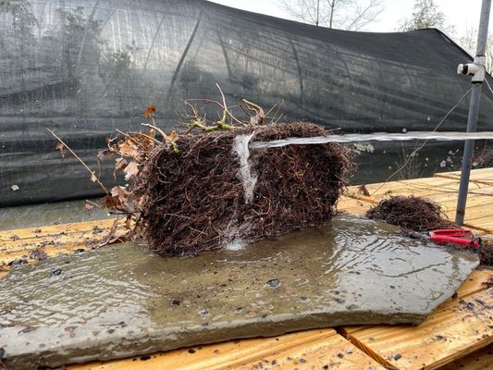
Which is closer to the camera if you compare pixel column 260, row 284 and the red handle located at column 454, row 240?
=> pixel column 260, row 284
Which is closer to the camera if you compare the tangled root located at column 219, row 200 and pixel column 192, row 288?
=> pixel column 192, row 288
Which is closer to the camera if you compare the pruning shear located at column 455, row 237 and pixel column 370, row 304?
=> pixel column 370, row 304
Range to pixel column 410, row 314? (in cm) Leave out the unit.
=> 80.6
